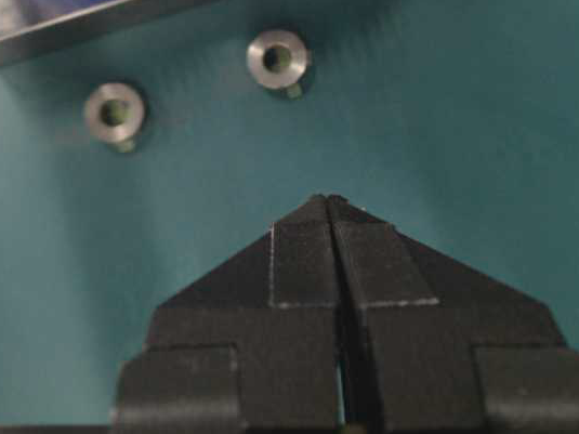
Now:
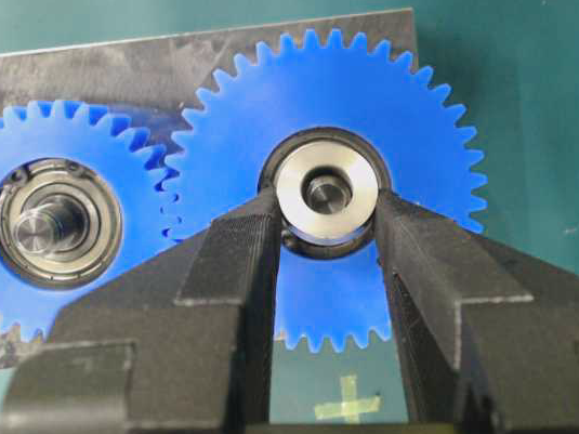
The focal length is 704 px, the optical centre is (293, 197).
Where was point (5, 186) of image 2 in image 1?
out of view
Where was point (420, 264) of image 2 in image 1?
on the gripper
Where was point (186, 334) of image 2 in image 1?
on the gripper
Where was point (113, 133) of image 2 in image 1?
out of view
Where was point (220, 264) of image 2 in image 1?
on the gripper
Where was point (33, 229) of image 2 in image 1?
out of view
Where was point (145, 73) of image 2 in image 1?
out of view
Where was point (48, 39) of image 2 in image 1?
out of view
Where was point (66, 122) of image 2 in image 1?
out of view
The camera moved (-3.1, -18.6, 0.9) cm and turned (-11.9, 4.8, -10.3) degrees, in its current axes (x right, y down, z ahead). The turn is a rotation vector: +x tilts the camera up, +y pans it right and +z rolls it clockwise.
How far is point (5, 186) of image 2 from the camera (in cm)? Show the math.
Match in image 1: out of view, so can't triangulate
Depth ≈ 18.1 cm
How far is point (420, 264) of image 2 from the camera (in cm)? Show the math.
Match in image 1: it moves with the camera, so can't triangulate
Depth ≈ 11.5 cm
